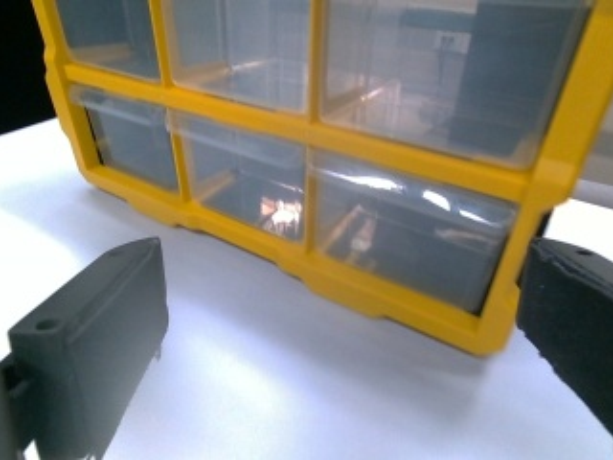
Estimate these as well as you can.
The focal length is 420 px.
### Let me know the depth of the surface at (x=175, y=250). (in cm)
That's 33.1 cm.

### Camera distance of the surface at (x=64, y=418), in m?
It's roughly 0.063 m from the lens.

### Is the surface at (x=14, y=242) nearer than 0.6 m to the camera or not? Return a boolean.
true

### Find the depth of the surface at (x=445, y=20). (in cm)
I'd say 18.4 cm.

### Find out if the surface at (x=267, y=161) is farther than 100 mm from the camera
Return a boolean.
true

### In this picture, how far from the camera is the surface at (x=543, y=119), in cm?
The camera is 17.9 cm from the surface at (x=543, y=119).

